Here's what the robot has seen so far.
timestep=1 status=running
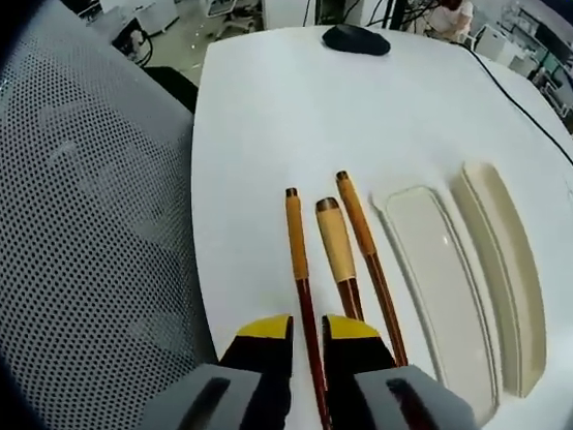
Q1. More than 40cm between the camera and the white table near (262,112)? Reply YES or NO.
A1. NO.

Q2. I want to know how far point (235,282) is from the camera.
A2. About 13.1cm.

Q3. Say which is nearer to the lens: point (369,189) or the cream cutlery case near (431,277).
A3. The cream cutlery case near (431,277).

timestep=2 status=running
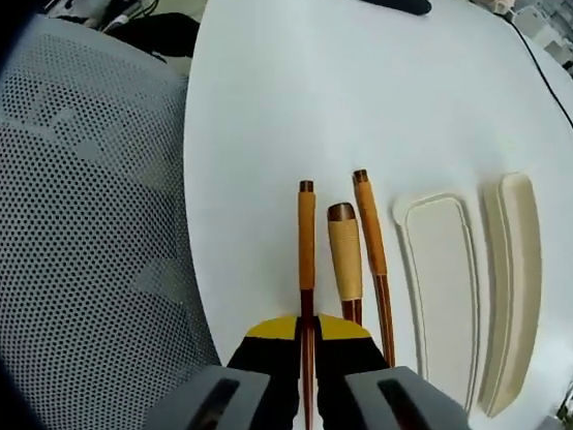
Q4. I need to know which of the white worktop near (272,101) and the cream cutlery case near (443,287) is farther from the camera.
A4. The white worktop.

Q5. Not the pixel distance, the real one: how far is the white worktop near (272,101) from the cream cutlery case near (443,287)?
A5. About 16.9cm.

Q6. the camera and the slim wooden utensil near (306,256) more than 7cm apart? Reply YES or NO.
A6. YES.

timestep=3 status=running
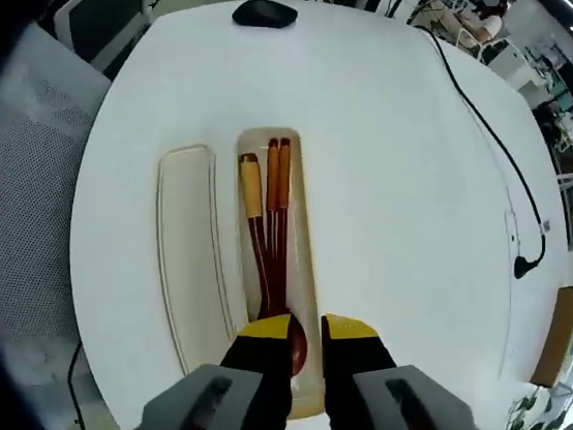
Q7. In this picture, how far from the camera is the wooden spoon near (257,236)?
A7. About 16.1cm.

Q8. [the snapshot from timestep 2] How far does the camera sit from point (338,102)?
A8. About 13.1cm.

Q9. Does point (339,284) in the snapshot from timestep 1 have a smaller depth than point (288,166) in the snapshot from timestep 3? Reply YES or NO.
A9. YES.

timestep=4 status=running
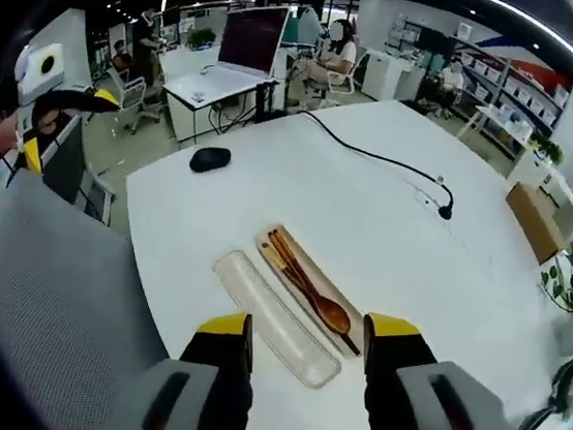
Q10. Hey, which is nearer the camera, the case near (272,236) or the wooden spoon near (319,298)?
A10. The wooden spoon.

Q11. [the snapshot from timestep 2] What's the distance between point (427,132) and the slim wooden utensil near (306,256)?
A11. About 11.9cm.

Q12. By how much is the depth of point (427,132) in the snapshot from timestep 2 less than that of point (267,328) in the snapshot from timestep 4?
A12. 14.4cm.

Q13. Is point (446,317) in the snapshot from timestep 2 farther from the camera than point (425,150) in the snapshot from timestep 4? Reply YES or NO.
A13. NO.

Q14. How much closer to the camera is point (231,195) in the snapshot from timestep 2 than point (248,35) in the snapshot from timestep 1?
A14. 14.7cm.

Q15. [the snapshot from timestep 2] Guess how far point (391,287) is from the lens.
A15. About 11.4cm.

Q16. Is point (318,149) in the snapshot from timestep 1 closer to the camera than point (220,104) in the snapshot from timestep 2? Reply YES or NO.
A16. NO.

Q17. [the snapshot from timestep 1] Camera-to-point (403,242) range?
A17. About 13.2cm.

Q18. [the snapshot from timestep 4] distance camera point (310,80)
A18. About 196.2cm.

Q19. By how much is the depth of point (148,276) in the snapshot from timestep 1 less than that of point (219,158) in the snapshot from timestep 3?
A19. 5.0cm.

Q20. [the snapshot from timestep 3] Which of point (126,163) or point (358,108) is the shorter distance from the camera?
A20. Point (126,163).

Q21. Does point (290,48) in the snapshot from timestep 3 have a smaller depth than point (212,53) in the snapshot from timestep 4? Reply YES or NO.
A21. YES.

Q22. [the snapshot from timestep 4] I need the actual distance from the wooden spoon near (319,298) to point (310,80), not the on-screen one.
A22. About 227.4cm.

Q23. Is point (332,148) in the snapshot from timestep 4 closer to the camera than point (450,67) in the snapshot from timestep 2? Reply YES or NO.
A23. NO.

